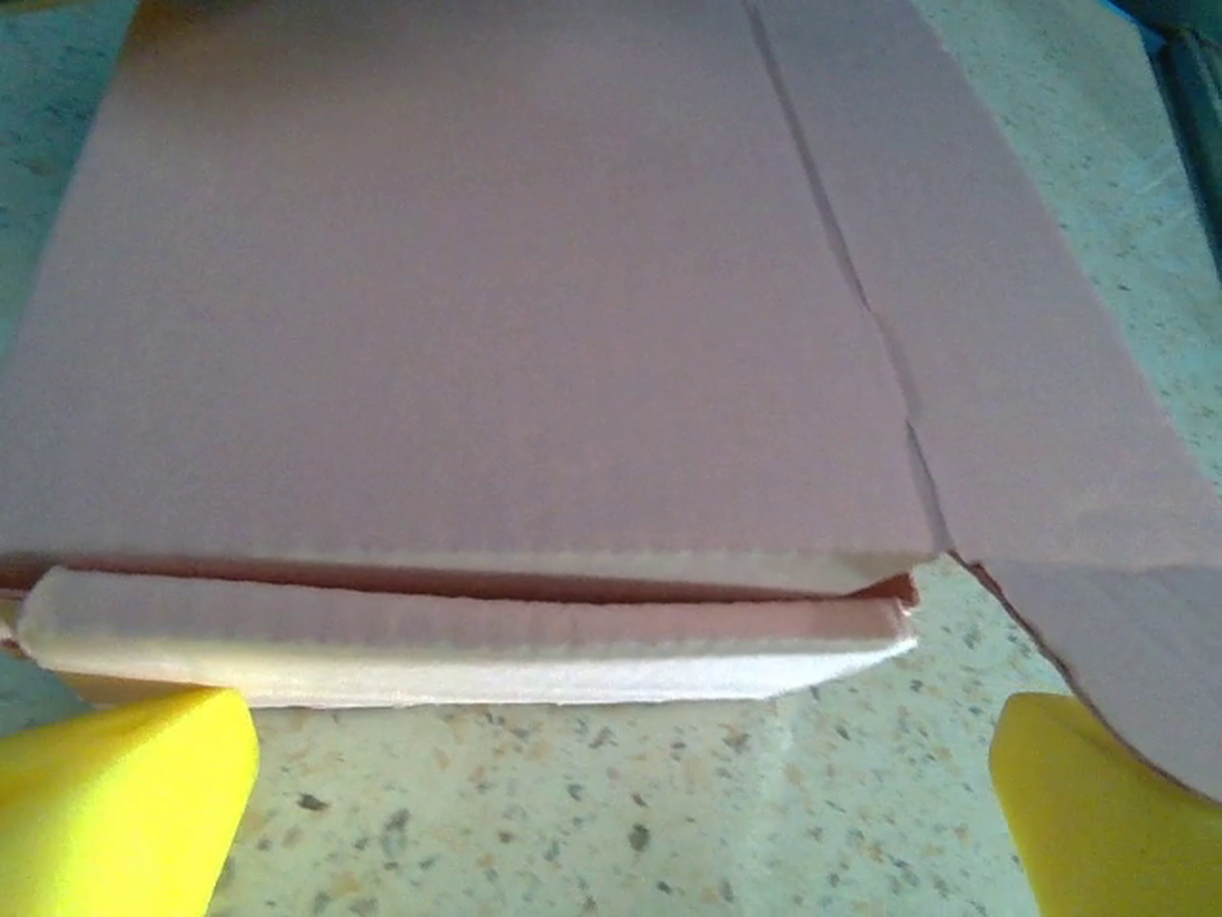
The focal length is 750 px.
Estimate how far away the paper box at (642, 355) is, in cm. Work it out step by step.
True span: about 13.9 cm
Endpoints: (34, 294), (1157, 408)
Span in the image = sqrt((1157 - 34)^2 + (408 - 294)^2) = 1129 px
Distance from the camera = focal length * true span / span in the image = 750 * 13.9 / 1129 = 9.2 cm
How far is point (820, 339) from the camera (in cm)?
9.5
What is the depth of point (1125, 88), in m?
0.390
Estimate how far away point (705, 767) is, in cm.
12.4
